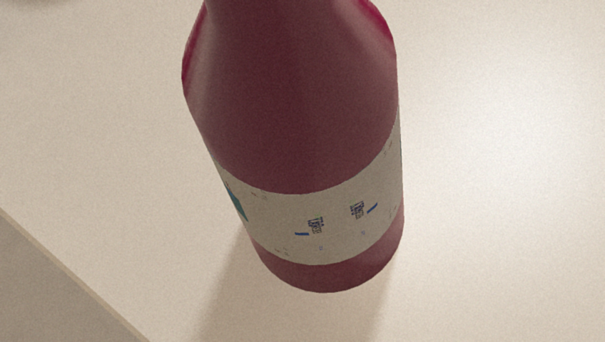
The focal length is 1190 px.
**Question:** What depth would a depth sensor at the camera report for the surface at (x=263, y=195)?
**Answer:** 34.7 cm

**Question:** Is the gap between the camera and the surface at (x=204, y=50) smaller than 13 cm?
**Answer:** Nope

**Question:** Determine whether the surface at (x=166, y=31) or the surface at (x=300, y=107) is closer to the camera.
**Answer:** The surface at (x=300, y=107)

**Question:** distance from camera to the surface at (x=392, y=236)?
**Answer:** 42.9 cm

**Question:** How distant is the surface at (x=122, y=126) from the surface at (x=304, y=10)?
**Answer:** 22.0 cm

